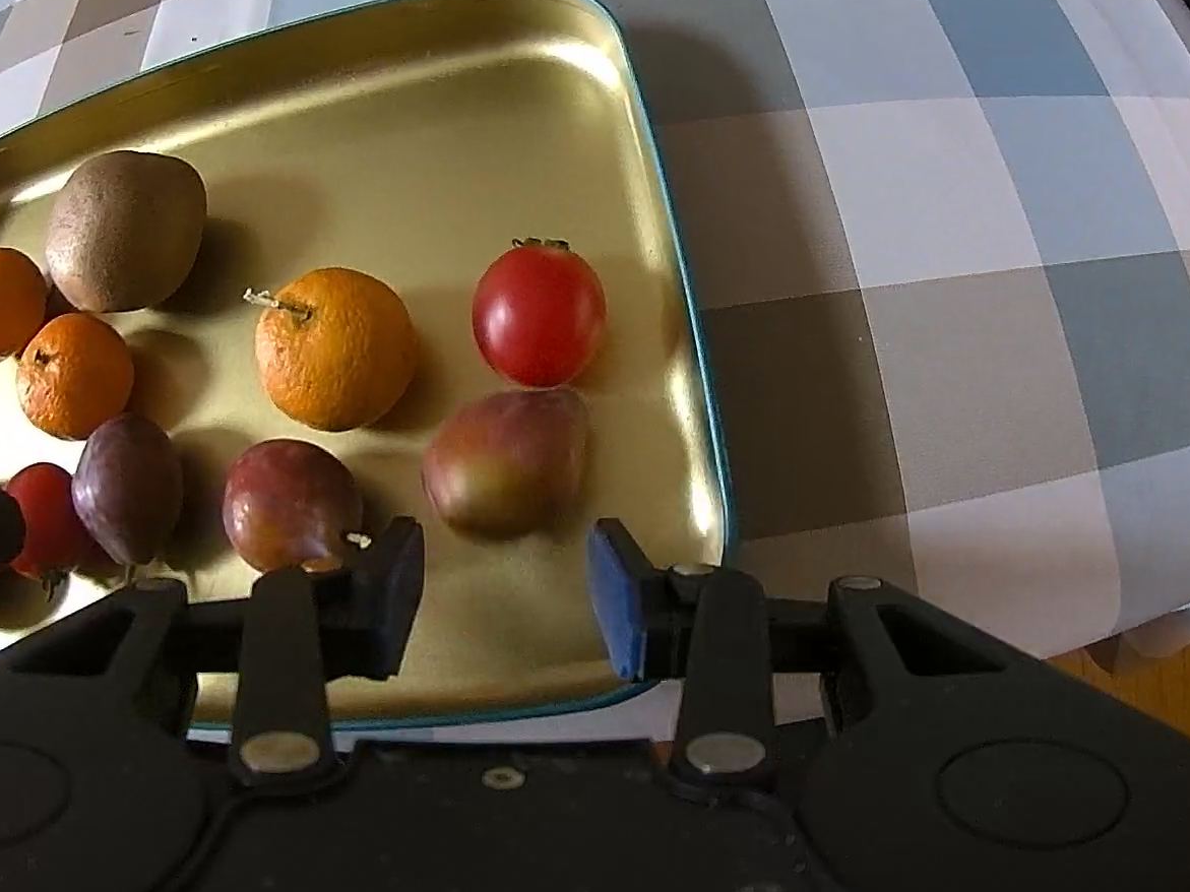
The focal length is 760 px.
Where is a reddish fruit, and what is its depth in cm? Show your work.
Position in the image: (541, 301)
Endpoints: (539, 240), (539, 387)
Size in pixels = 387 - 240 = 147 px
Real size: about 3.8 cm
Distance = focal length * real size / size in pixels = 760 * 3.8 / 147 = 19.6 cm
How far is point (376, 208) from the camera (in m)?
0.238
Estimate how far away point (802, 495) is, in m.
0.185
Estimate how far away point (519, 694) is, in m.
0.180
